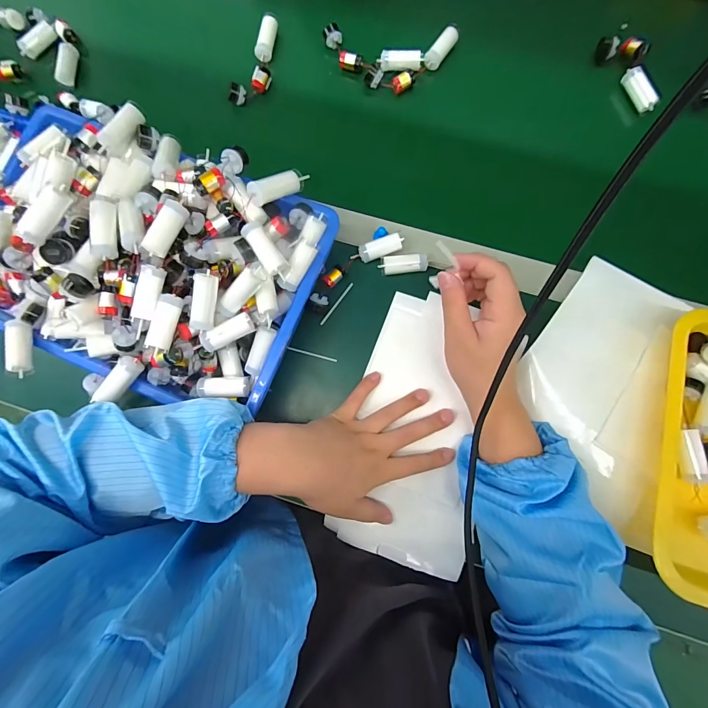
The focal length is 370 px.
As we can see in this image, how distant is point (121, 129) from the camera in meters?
0.37

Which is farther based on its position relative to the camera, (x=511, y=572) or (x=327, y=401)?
(x=327, y=401)

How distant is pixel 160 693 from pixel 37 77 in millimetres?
722

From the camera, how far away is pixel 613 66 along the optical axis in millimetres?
468

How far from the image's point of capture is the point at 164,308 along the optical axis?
0.33 metres

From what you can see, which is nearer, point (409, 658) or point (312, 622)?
point (312, 622)

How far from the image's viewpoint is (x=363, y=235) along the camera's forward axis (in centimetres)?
43.1

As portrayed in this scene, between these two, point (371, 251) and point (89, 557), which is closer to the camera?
point (89, 557)

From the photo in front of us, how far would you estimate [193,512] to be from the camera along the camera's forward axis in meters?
0.27

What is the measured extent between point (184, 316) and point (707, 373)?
492mm

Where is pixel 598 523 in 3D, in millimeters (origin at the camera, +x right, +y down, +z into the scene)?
(199, 138, 303)

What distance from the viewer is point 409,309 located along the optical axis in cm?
40.9

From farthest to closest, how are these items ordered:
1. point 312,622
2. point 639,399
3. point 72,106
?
point 72,106, point 639,399, point 312,622

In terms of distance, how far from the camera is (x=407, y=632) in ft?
0.94

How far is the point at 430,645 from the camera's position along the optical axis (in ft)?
0.92

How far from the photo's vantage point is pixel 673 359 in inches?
13.92

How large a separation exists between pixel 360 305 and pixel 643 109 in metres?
0.41

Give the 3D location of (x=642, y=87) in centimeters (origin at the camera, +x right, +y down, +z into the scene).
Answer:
(34.0, -31.4, 43.8)

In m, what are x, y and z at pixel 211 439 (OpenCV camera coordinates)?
(-0.108, 0.065, 0.281)

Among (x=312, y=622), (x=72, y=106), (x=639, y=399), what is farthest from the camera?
(x=72, y=106)

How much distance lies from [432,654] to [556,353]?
291 mm

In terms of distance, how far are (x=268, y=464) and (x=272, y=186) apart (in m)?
0.25

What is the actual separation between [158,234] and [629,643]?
0.50 m
